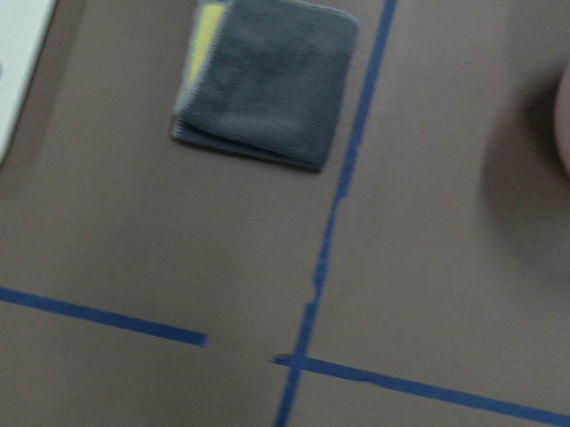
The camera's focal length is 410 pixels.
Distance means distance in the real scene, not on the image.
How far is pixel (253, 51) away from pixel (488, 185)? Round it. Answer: Estimated: 0.22 meters.
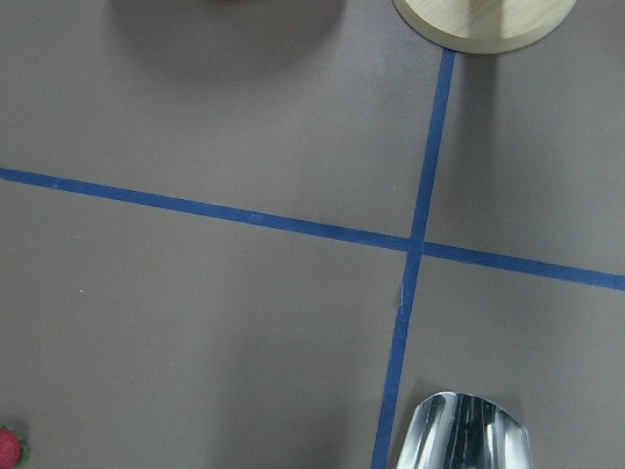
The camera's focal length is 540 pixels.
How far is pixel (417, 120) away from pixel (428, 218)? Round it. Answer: Estimated: 0.08 meters.
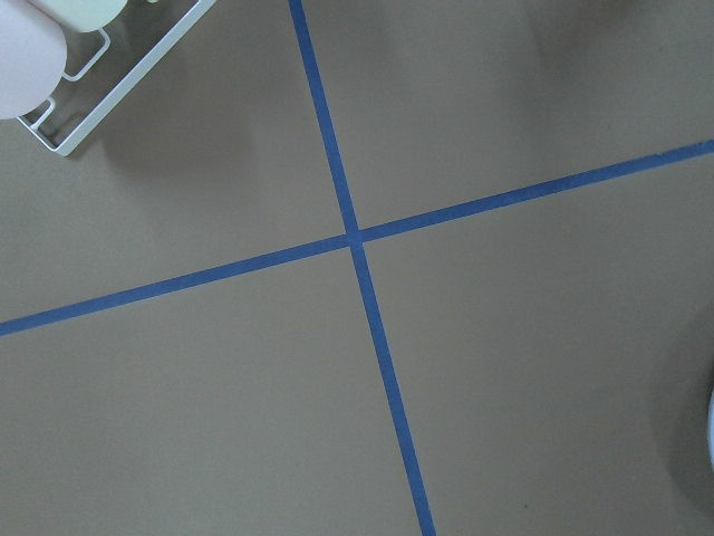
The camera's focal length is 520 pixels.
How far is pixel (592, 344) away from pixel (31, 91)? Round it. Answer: Estimated: 0.41 meters.
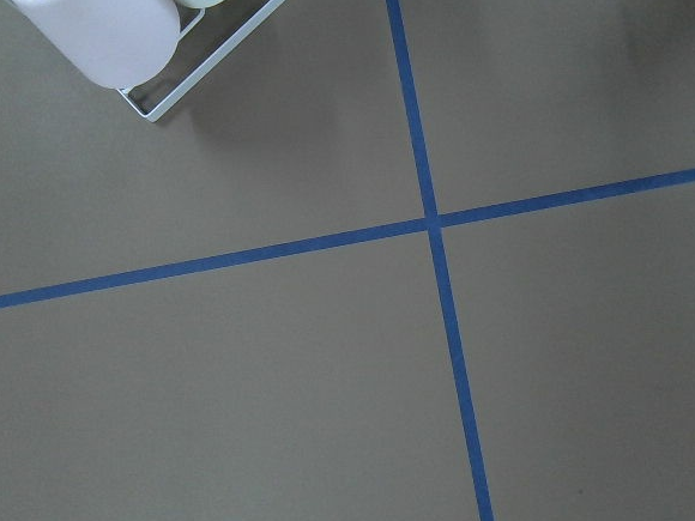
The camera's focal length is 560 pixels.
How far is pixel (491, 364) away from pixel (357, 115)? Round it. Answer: Estimated: 0.22 meters.
